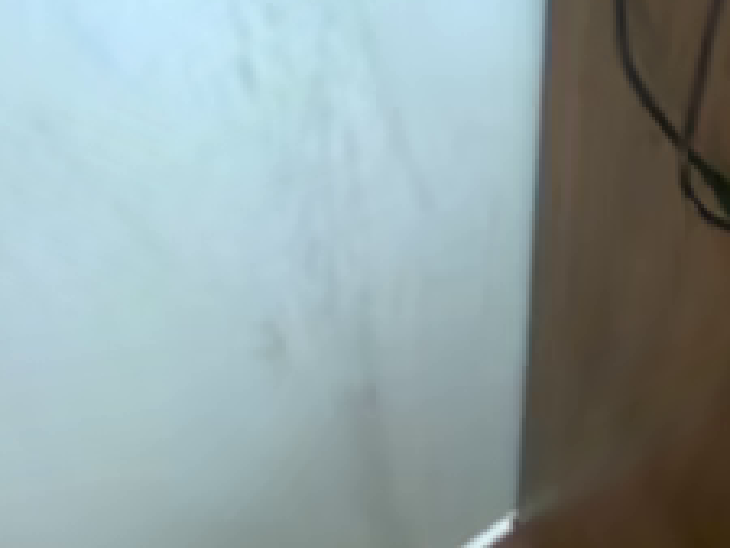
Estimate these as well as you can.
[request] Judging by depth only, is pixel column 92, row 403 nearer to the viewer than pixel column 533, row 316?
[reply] Yes.
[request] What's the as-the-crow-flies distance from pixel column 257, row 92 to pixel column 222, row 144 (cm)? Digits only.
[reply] 2.8
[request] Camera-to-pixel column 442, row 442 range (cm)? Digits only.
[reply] 80.3
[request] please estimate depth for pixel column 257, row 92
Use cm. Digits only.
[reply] 42.9
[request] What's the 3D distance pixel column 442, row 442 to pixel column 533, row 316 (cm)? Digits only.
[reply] 14.8
